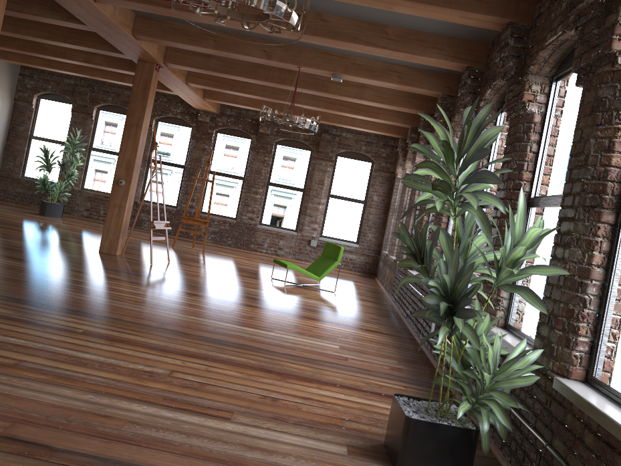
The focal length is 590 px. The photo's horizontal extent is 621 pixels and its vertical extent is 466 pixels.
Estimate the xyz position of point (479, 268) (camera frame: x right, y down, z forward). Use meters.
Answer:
(1.04, 0.22, 3.66)

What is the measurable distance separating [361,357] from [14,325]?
3048 mm

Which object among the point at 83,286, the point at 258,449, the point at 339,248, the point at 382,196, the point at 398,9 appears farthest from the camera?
the point at 382,196

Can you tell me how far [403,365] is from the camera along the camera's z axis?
5.81 metres

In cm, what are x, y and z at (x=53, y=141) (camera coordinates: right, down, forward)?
(-624, -223, 1432)

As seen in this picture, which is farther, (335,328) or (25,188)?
(25,188)

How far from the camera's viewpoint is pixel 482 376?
3351mm

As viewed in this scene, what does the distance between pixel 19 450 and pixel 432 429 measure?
205cm

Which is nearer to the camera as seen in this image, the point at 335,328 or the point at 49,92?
the point at 335,328

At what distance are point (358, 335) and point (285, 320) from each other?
2.81 ft

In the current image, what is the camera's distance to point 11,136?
1420 cm

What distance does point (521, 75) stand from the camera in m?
4.73

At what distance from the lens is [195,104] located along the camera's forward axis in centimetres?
1304

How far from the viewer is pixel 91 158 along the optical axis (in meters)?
14.3

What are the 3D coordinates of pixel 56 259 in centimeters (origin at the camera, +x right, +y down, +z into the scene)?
(-336, 35, 789)

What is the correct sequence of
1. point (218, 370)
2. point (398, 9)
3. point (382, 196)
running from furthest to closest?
point (382, 196), point (398, 9), point (218, 370)

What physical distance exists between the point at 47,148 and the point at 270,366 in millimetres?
10681

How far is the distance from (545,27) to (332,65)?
145 inches

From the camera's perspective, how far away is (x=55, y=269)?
23.5ft

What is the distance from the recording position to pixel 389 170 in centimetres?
1391

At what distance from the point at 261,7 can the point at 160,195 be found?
38.4 ft

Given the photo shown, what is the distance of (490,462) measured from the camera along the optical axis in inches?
146

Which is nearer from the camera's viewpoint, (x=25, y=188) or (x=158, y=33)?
(x=158, y=33)
